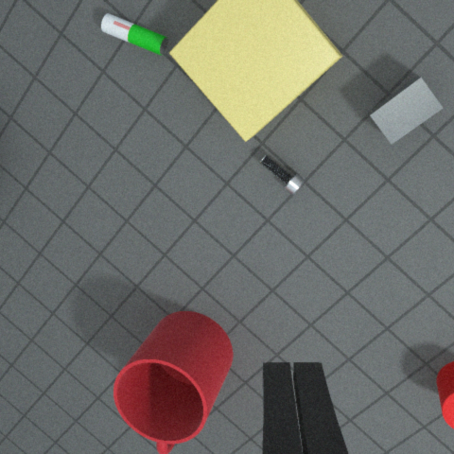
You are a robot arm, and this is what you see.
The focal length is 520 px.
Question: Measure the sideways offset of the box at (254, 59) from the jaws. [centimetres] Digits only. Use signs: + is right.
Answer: -0.3

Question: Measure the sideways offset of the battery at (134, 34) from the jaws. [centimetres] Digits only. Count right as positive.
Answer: -9.3

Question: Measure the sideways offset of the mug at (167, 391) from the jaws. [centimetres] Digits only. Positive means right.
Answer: -8.1

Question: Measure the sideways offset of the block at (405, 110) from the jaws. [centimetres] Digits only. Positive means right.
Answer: 9.8

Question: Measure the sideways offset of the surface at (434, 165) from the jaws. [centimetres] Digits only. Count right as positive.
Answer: 13.1

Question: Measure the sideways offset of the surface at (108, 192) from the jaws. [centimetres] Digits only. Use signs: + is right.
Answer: -13.0

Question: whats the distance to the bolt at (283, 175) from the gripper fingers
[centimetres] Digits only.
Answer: 29.8

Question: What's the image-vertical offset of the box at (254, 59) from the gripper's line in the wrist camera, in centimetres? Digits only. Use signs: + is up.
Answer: 4.6

